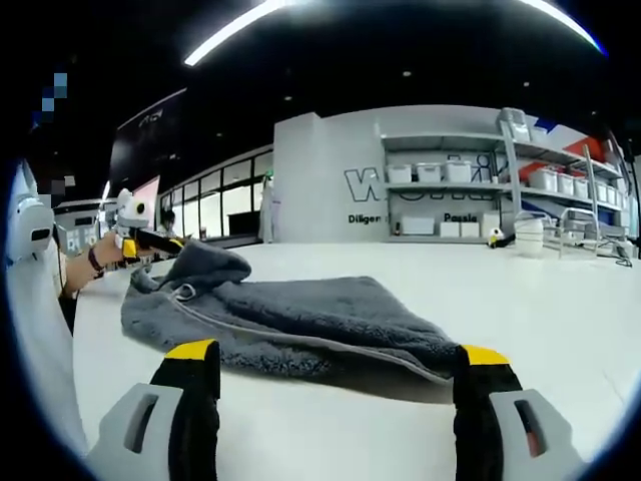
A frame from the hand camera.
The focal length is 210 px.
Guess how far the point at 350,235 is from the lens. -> It's about 2.88 m away.
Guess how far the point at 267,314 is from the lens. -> It's about 0.21 m away.
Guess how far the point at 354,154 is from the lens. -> It's about 2.72 m away.
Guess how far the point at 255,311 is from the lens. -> It's about 0.22 m away.
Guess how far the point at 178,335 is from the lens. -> It's about 0.16 m away.
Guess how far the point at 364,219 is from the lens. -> It's about 2.78 m away.
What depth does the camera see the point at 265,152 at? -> Around 3.80 m.
